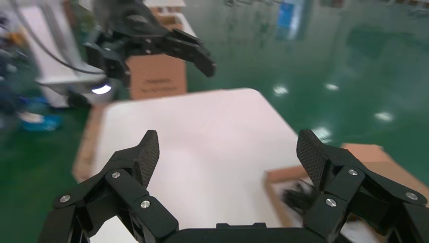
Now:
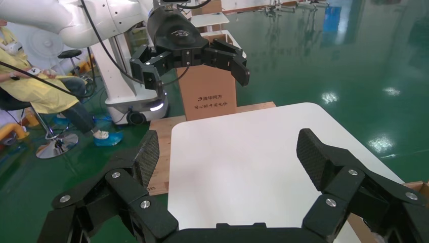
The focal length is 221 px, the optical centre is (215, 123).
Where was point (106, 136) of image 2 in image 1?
[41, 120]
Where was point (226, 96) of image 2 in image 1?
[176, 81]
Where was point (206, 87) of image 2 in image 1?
[154, 70]
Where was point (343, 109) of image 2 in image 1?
[290, 100]
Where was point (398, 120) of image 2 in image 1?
[334, 112]
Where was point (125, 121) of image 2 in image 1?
[63, 104]
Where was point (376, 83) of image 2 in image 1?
[319, 78]
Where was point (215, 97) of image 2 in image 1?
[164, 82]
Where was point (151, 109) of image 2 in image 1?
[94, 92]
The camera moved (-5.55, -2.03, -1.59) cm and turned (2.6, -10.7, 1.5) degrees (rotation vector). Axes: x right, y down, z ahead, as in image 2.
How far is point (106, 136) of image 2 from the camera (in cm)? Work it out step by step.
Match in image 1: (41, 120)
Lens distortion: small
Corrected for the turn = (41, 120) rotated by (-2.6, 10.7, -1.5) degrees = (100, 133)
Parallax in x = 100 - 106 = -6 px, too small to triangulate
Estimated depth ≈ 169.1 cm
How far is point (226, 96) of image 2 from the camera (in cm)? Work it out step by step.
Match in image 1: (176, 81)
Lens distortion: small
Corrected for the turn = (176, 81) rotated by (-2.6, 10.7, -1.5) degrees = (217, 92)
Parallax in x = 217 - 226 = -9 px, too small to triangulate
Estimated depth ≈ 133.7 cm
